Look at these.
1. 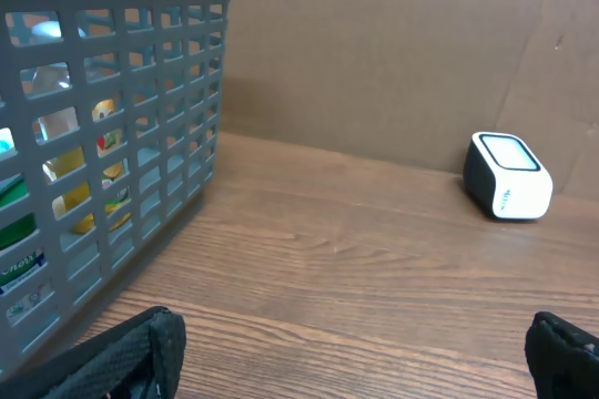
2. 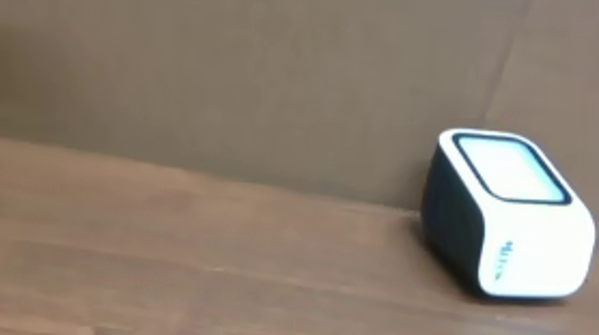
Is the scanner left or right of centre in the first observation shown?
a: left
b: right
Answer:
b
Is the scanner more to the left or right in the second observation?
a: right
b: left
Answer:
a
